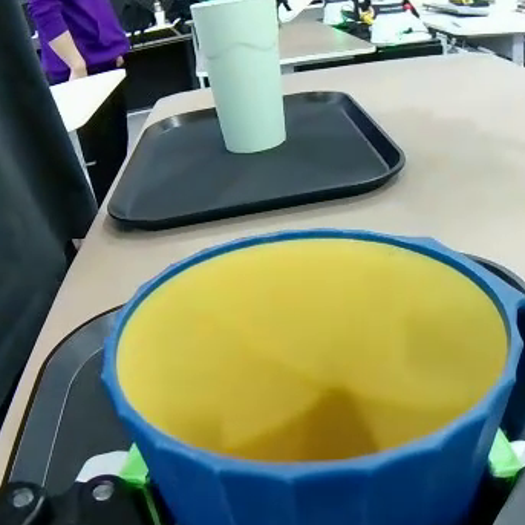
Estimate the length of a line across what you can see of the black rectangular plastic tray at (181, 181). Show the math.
Actual size ≈ 26.5 cm
Edge pixels: (120, 181), (385, 133)
Size in pixels = √((385 - 120)² + (181 - 133)²) = 269 px
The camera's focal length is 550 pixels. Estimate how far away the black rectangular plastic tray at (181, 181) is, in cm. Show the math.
Depth = focal length · actual size / size in pixels = 550 · 26.5 / 269 = 54.2 cm
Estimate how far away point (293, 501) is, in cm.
7.3
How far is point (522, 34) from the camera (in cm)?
184.8
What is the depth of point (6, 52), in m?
0.36
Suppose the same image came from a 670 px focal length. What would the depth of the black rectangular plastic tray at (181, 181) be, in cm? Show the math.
Depth = focal length · actual size / size in pixels = 670 · 26.5 / 269 = 66.0 cm
